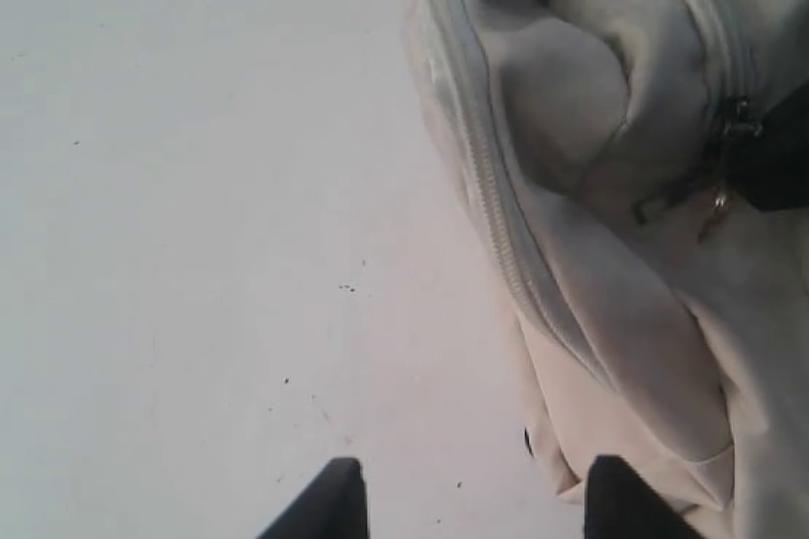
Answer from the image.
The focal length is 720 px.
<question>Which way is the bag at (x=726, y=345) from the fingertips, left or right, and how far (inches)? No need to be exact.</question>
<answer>3 inches right.</answer>
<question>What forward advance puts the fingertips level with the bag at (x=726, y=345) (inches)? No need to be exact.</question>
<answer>4 inches.</answer>
